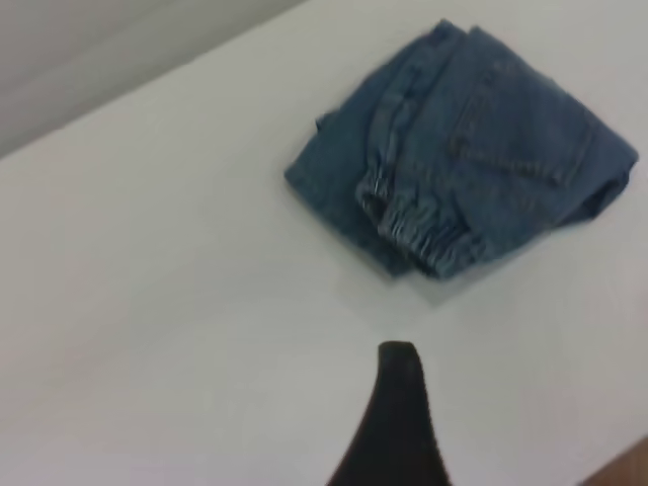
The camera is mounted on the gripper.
Euclidean the surface at x=509, y=161–the surface at x=238, y=175 = 272 mm
sensor-to-surface at x=618, y=192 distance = 615 mm
d(the surface at x=322, y=440, the surface at x=16, y=49) = 502 mm
distance camera to the surface at x=16, y=49 = 646 mm
the surface at x=509, y=161 observed depth = 575 mm
distance from the surface at x=466, y=56 to the surface at x=618, y=192 = 201 mm
the surface at x=466, y=56 camera range = 624 mm
depth to the surface at x=488, y=294 = 600 mm
